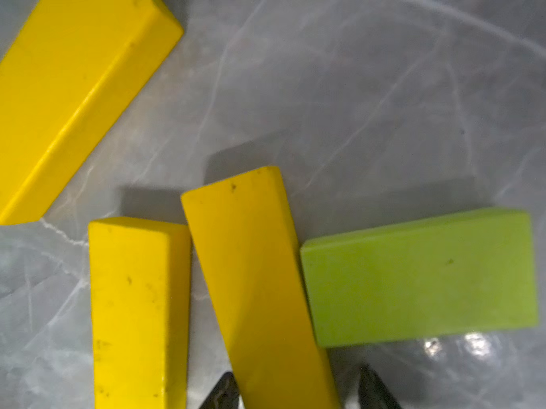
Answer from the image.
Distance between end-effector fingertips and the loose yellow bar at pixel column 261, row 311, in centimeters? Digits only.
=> 3.3
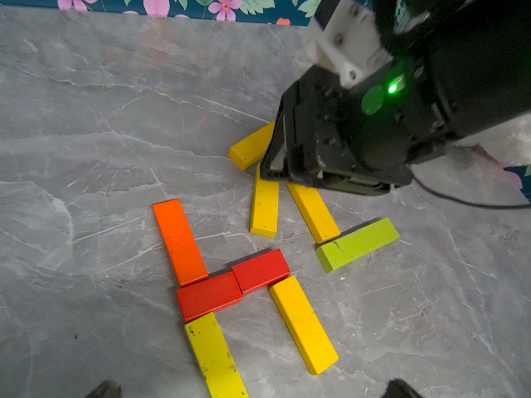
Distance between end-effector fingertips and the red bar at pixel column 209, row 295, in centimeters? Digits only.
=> 17.6
